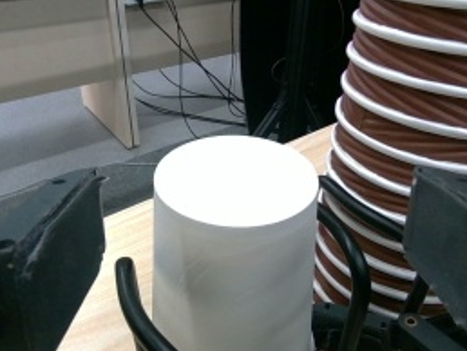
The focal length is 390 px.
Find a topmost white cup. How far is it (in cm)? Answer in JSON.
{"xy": [234, 241], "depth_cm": 11.3}
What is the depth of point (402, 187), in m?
0.157
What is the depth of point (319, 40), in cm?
130.7
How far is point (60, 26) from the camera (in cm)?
133.3
